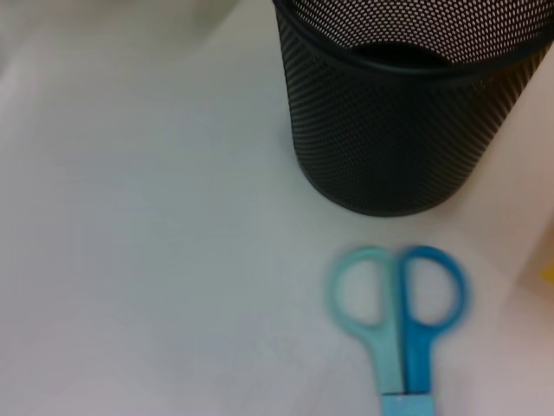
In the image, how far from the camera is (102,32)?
0.258m

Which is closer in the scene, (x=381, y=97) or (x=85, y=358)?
(x=381, y=97)

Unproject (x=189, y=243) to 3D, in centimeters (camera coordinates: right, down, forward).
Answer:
(-3.9, 1.4, 21.7)

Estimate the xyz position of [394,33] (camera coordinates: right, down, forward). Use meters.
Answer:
(0.048, -0.075, 0.226)

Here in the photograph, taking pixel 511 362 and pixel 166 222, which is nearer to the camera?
pixel 511 362

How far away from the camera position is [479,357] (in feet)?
0.632

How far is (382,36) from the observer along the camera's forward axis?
227 mm

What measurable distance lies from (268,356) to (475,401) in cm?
7.5

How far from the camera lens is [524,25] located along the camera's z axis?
173mm

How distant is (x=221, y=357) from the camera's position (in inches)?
7.86

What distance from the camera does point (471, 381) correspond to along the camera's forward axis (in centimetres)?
19.0

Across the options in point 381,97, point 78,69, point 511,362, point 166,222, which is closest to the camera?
point 381,97

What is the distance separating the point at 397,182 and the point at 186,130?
10.2cm

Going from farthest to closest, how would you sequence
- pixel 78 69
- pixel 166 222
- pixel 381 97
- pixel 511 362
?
pixel 78 69
pixel 166 222
pixel 511 362
pixel 381 97

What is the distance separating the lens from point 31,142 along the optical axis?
0.784ft

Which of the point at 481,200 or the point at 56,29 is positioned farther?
the point at 56,29

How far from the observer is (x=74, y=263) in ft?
0.714

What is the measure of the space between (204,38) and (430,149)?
5.45 inches

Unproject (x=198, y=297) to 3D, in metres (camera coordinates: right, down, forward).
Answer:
(-0.033, 0.035, 0.208)

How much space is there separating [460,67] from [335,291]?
4.24 inches

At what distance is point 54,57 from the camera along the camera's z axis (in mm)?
255

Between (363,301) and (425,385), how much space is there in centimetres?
3.7
